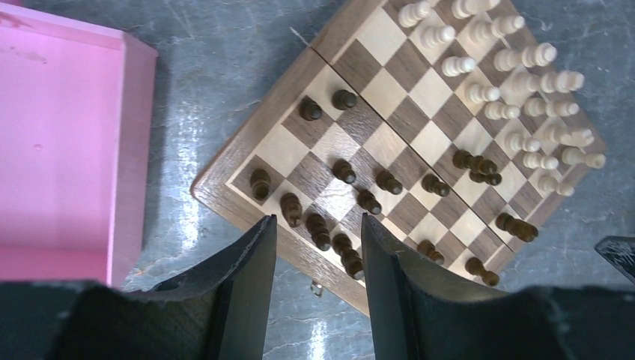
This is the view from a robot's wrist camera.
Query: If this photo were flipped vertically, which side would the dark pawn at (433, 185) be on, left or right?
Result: right
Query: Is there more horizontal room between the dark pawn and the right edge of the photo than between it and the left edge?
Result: no
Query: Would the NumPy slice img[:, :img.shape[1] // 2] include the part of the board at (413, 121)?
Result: no
